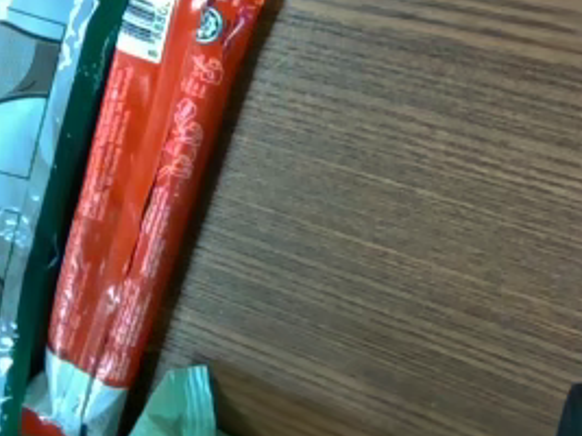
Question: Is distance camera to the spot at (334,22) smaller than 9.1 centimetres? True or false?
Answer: False

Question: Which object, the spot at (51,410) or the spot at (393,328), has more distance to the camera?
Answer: The spot at (51,410)

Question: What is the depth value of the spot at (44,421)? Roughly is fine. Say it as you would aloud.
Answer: Nineteen centimetres

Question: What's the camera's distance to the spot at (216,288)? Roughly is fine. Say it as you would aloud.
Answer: Eighteen centimetres

